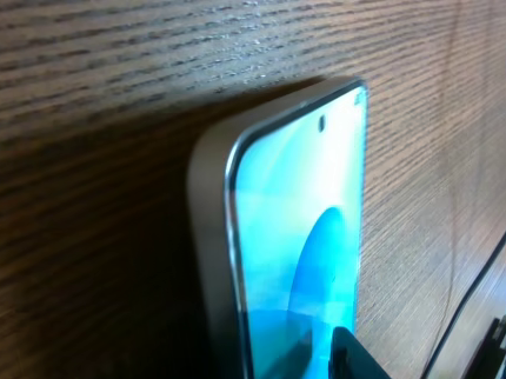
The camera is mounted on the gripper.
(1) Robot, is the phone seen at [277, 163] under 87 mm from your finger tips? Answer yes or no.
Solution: Yes.
